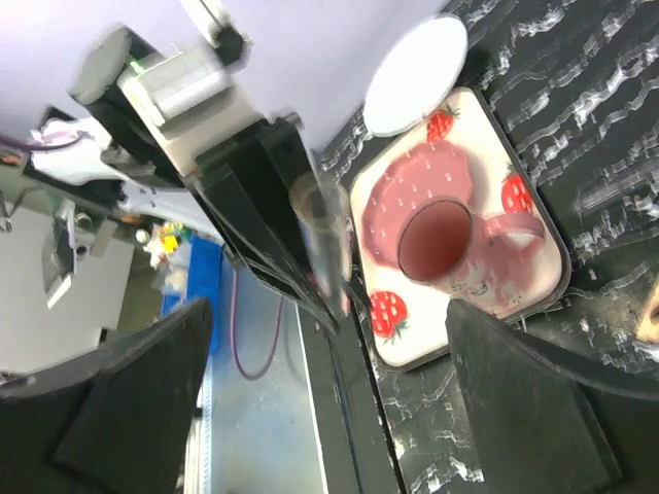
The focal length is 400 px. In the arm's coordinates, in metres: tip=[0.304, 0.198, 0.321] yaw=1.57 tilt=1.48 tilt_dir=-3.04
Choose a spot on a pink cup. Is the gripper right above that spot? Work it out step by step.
Pink cup: at (472, 257)
Where the gripper would land: (618, 409)
Offset right in the image ≈ -0.039 m
Offset up in the image ≈ 0.119 m
Image right, in the arm's axes = (cos(yaw), sin(yaw)) = (cos(1.57), sin(1.57)) = (0.001, 1.000)
Image up, in the arm's axes = (-sin(yaw), cos(yaw)) = (-1.000, 0.001)
Move = offset right × image right + offset up × image up = -0.039 × (0.001, 1.000) + 0.119 × (-1.000, 0.001) = (-0.119, -0.039) m
New position = tip + move = (0.304, 0.198) + (-0.119, -0.039) = (0.185, 0.159) m
Length of the move = √((-0.119)² + (-0.039)²) = 0.125 m
Lined up (within 0.02 m)? 0.125 ≥ 0.02, so no
